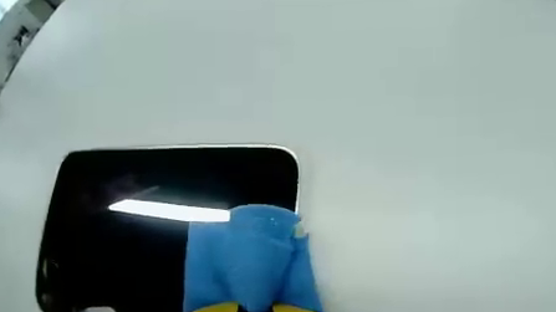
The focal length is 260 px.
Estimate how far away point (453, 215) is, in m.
0.12
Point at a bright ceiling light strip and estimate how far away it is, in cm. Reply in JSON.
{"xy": [168, 211], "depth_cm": 16.4}
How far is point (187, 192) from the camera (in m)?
0.17
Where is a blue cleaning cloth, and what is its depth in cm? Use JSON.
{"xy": [250, 261], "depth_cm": 10.8}
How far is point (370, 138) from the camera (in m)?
0.15
